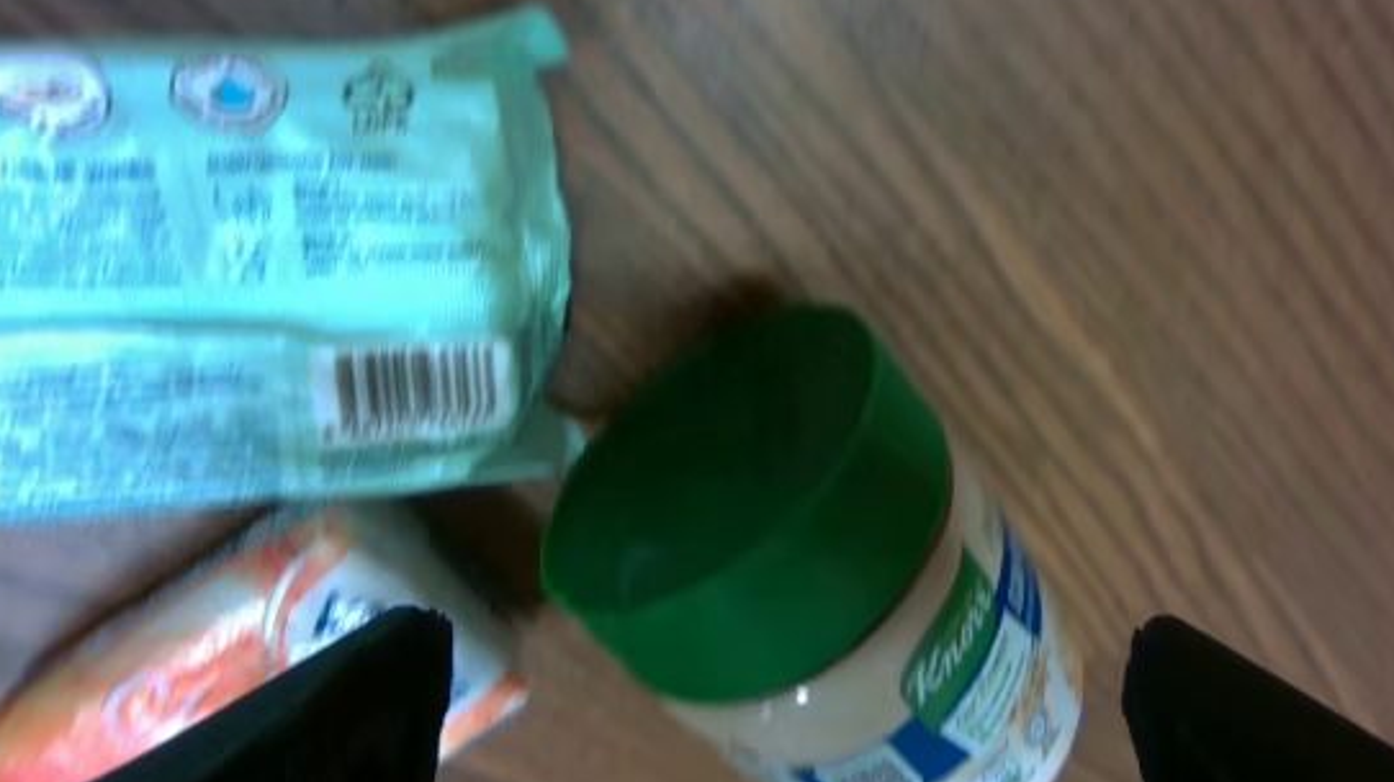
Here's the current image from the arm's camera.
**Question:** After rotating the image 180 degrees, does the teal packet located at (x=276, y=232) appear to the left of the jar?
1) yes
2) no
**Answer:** 2

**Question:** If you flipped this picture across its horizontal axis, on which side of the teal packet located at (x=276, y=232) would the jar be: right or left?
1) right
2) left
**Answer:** 1

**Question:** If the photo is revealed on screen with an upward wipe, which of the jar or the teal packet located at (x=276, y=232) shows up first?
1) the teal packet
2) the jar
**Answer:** 2

